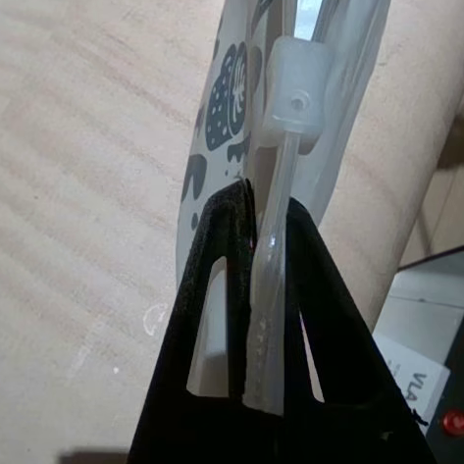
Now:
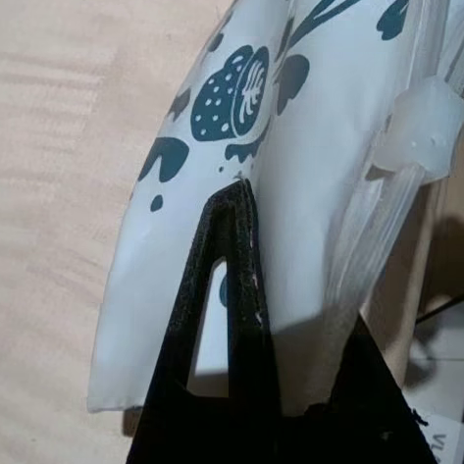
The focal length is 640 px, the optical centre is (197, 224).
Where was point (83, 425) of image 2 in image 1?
[86, 193]
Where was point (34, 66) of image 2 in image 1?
out of view
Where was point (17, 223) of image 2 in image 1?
out of view
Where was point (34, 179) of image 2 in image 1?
out of view
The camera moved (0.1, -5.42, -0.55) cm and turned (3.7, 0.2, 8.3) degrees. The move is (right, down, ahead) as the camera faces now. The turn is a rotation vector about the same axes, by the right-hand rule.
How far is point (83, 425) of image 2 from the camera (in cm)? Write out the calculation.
In image 1: (86, 193)
Lens distortion: small
Without the rotation = (86, 193) rotated by (-3.7, -0.2, -8.3) degrees = (83, 251)
Shift in y = 251 − 425 = -174 px
Pixels from centre = 251 − 224 = 27 px
Depth = (focal length × move down − pixels from centre × move ahead) / shift = (640 × (-5.42) − 27 × (-0.55)) / (-174) = (-3468.8 − (-14.85)) / (-174) = -3453.95 / (-174) = 19.9 cm
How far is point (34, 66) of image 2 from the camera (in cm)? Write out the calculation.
In image 1: out of view, so can't triangulate
Estimated depth ≈ 24.6 cm
